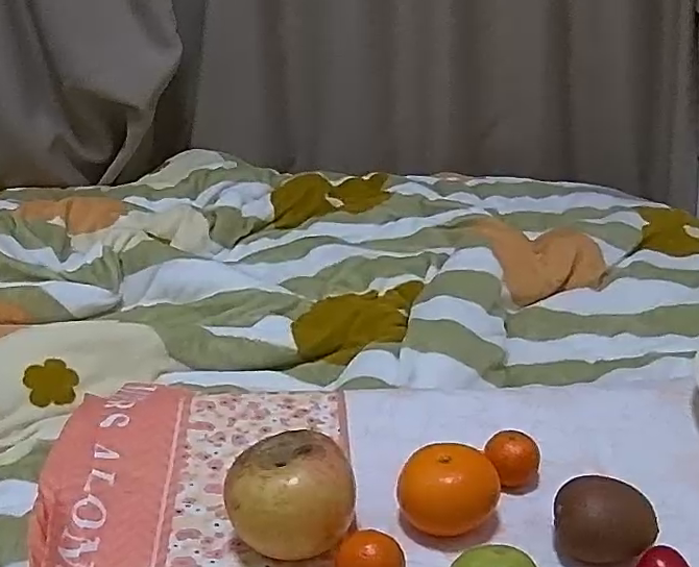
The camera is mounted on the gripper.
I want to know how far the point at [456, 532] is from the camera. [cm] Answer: around 41.6cm
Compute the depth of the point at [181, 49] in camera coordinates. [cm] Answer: around 140.1cm
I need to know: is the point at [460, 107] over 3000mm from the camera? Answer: nope
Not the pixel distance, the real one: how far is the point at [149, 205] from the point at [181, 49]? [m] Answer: around 0.321m
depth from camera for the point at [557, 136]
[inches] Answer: around 67.2in
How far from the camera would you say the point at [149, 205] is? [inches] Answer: around 51.9in
